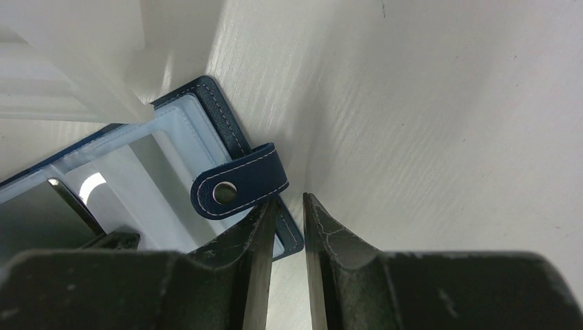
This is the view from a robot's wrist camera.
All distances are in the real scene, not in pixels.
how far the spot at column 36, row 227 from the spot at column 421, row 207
203 mm
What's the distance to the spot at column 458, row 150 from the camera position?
149 mm
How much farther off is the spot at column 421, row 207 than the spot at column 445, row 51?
30 mm
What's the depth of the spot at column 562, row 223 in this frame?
167 mm
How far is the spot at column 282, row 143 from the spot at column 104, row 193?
94 mm
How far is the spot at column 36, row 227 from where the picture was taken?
152 mm
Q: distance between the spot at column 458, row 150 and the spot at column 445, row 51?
49 mm
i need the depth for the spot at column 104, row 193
150 mm
